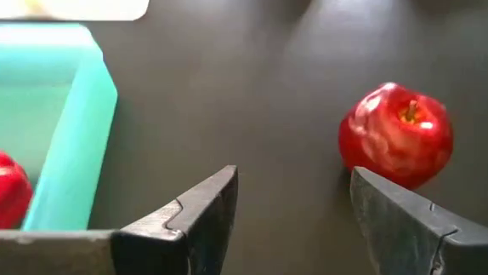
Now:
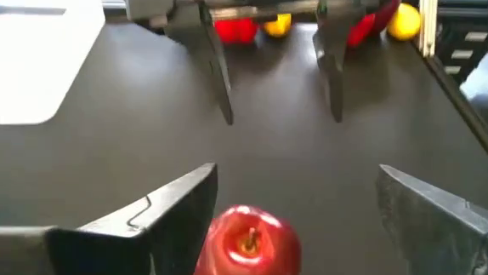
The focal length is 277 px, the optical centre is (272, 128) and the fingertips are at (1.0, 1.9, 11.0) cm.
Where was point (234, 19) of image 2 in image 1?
out of view
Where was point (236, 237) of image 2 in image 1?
[396, 108]
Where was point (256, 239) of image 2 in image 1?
[415, 113]
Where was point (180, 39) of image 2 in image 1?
out of view
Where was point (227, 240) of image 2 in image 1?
[388, 110]
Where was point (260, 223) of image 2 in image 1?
[416, 99]
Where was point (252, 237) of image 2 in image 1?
[412, 109]
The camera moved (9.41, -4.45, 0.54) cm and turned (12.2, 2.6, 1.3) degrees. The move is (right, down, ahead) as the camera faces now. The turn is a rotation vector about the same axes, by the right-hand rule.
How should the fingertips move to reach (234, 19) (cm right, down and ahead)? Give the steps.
Match in image 1: out of view, so can't triangulate
Estimated depth ≈ 19.7 cm
Right of the camera = (x − centre x) × depth ÷ focal length = (234 − 272) × 19.7 ÷ 277 = -2.7 cm
Down from the camera = (y − centre y) × depth ÷ focal length = (19 − 128) × 19.7 ÷ 277 = -7.8 cm
Offset = (right, down, depth) − fingertips = (-2.7, -7.8, 19.7) − (1.0, 1.9, 11.0) = (-3.7, -9.7, 8.7) cm
Between the fingers? no
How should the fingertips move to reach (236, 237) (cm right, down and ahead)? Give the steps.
Match in image 1: (396, 108)
Lens distortion: small
Without the rotation = (396, 108) rotated by (-12.2, -2.6, -1.3) degrees = (382, 164)
Parallax in x = 382 − 236 = 146 px
Pixels from centre = 382 − 272 = 110 px
Depth = (focal length × move right − pixels from centre × move ahead) ÷ parallax = (277 × 9.41 − 110 × 0.54) ÷ 146 = (2606.57 − 59.4) ÷ 146 = 2547.17 ÷ 146 = 17.4 cm
Right of the camera = (x − centre x) × depth ÷ focal length = (236 − 272) × 17.4 ÷ 277 = -2.3 cm
Down from the camera = (y − centre y) × depth ÷ focal length = (237 − 128) × 17.4 ÷ 277 = 6.8 cm
Offset = (right, down, depth) − fingertips = (-2.3, 6.8, 17.4) − (1.0, 1.9, 11.0) = (-3.3, 4.9, 6.4) cm
Between the fingers? no
